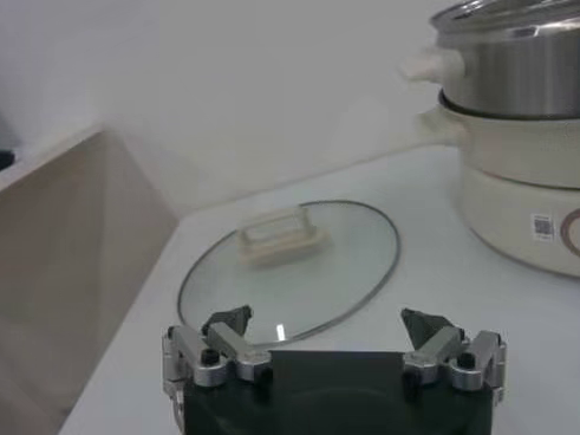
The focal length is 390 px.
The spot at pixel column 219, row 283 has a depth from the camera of 48.8 cm.
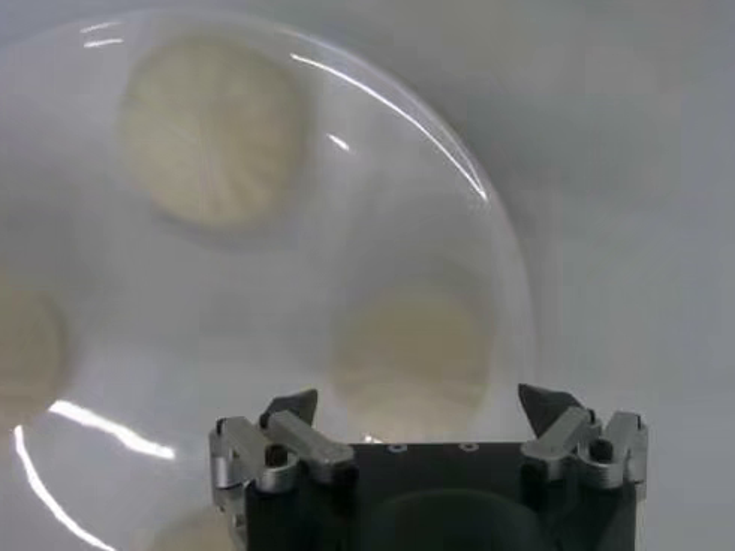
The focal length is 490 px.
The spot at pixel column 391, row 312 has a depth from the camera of 25.6 cm.
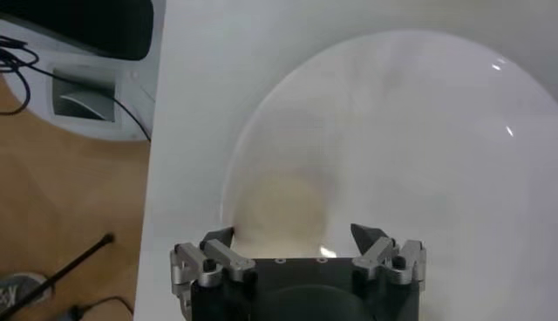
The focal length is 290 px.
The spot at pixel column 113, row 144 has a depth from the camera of 95.9 cm.
